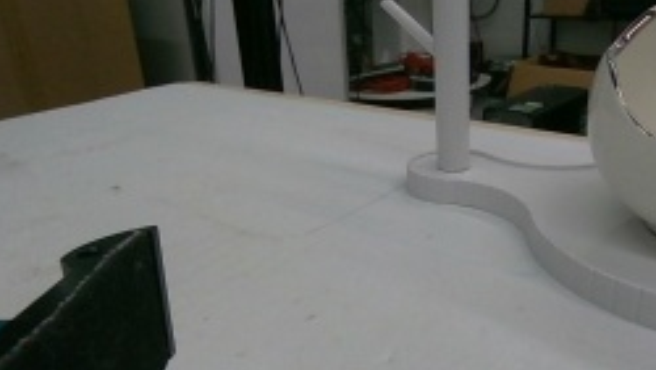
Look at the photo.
depth reading for the spot at pixel (429,263) (metres):
0.3
depth reading for the spot at pixel (295,74) (metres):
2.5
depth reading for the spot at pixel (368,182) (metres):
0.4
depth reading for the spot at pixel (607,80) (metres):
0.2
depth reading for the spot at pixel (486,11) (metres):
3.2
depth reading for the spot at pixel (297,3) (metres):
2.4
depth to the spot at pixel (358,14) (metres):
3.0
